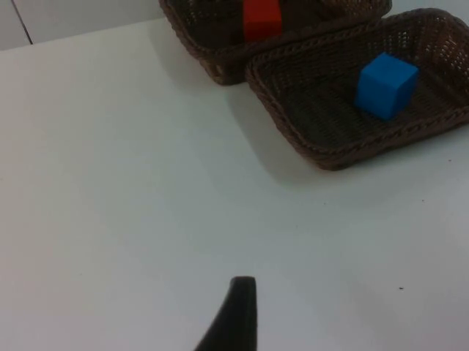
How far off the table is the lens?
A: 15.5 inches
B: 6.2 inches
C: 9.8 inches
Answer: A
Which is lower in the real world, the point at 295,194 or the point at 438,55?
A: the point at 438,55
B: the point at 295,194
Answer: B
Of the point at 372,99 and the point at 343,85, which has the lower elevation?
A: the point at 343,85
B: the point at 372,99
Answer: A
